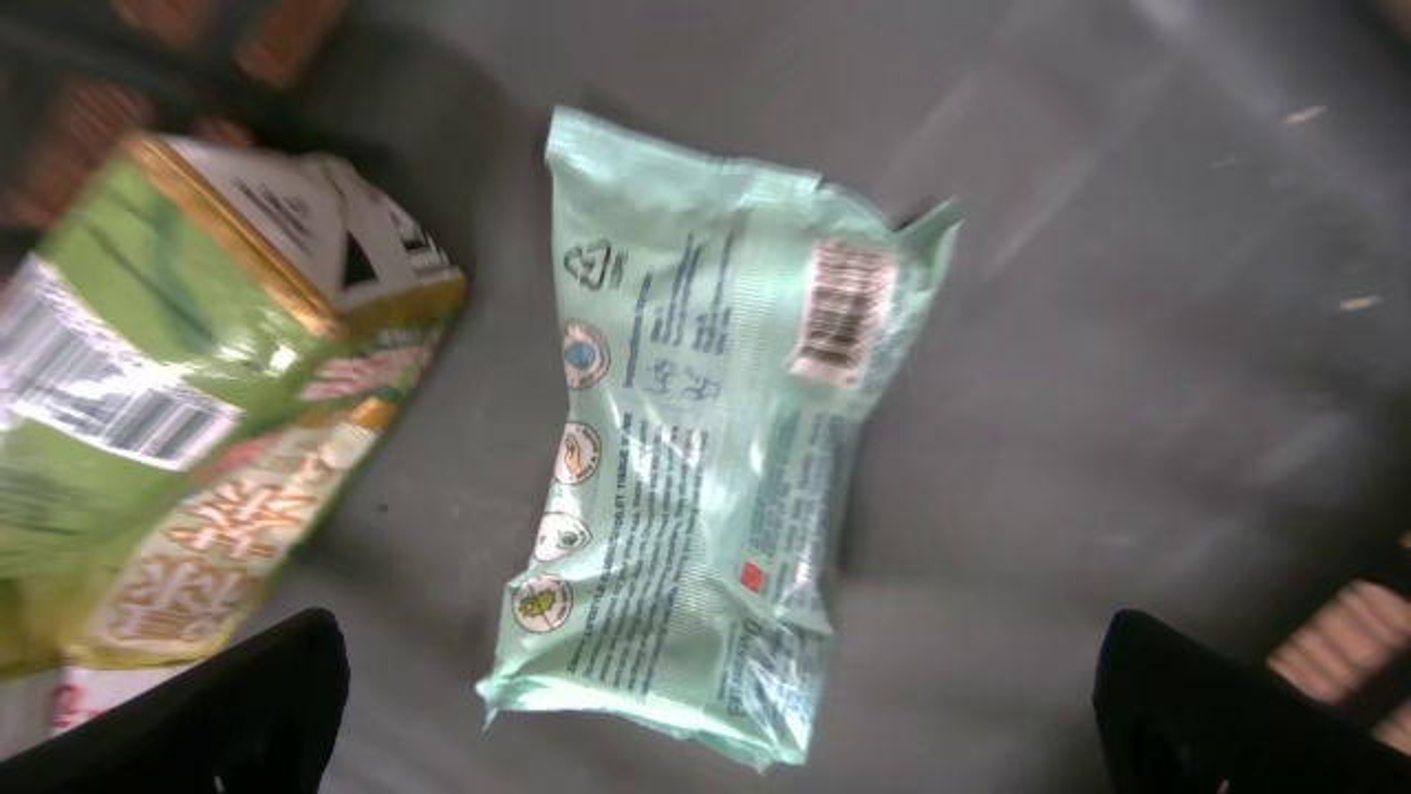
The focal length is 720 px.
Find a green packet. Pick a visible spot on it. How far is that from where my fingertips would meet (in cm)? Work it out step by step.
Where the fingertips would meet: pixel (700, 652), depth: about 9.5 cm
Green packet: pixel (746, 287), depth: about 14.1 cm
Forward = object depth - fingertip depth = 14.1 - 9.5 = 4.6 cm
Right of the fingertips: about 0.9 cm
Down from the fingertips: about -5.5 cm
Distance = sqrt(forward^2 + right^2 + down^2) = sqrt(4.6^2 + 0.9^2 + (-5.5)^2) = 7.2 cm
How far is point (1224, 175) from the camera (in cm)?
14.8
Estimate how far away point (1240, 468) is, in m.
0.159
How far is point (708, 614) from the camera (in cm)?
14.8
